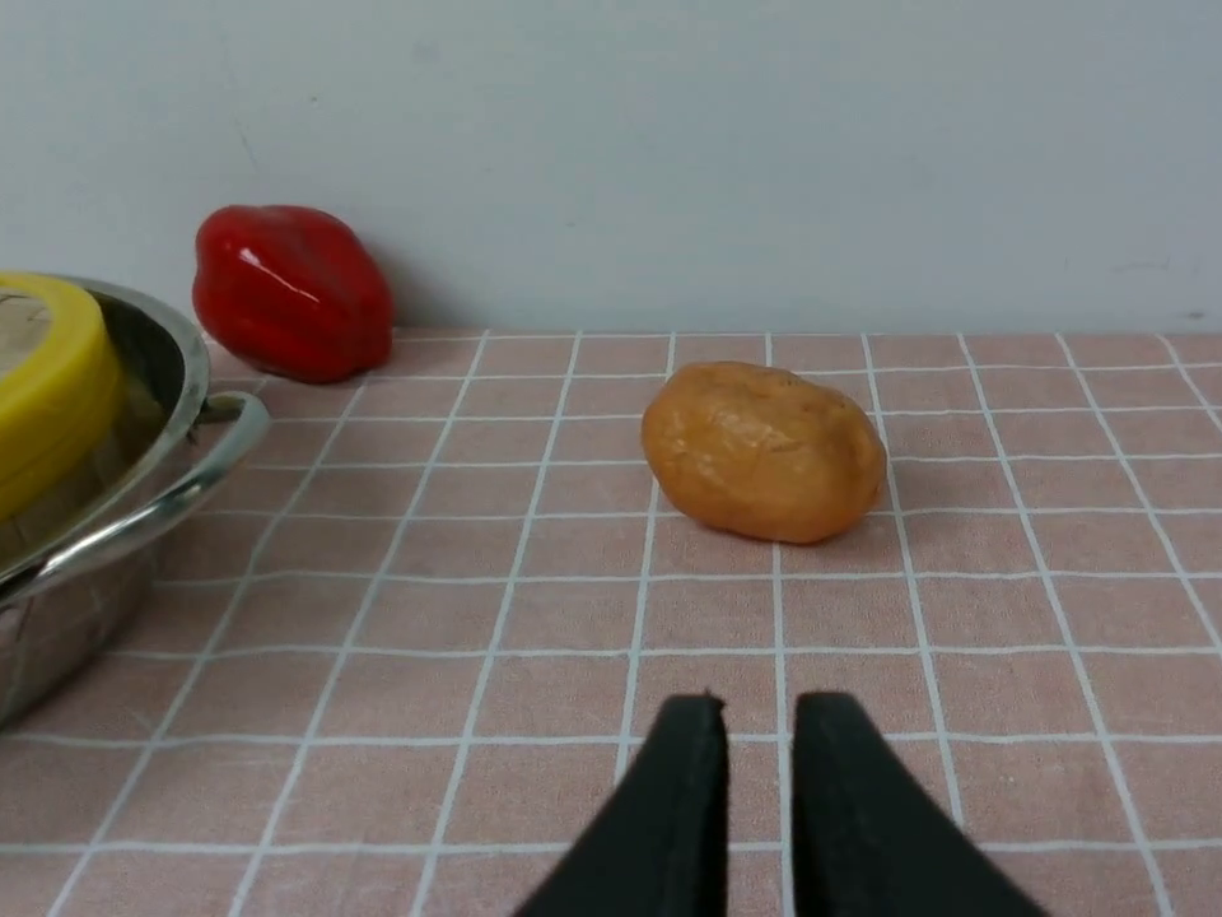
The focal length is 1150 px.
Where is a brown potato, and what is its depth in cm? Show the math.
Position in the image: (763, 447)
Opposite edges: (641, 421), (883, 483)
Size in the image = sqrt((883 - 641)^2 + (483 - 421)^2) = 250 px
Physical size ≈ 8.4 cm
Depth = focal length * physical size / size in the image = 1150 * 8.4 / 250 = 38.6 cm
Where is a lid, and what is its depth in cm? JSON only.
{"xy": [4, 412], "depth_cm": 29.3}
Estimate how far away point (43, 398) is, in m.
0.305
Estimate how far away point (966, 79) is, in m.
0.481
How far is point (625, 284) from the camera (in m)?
0.545
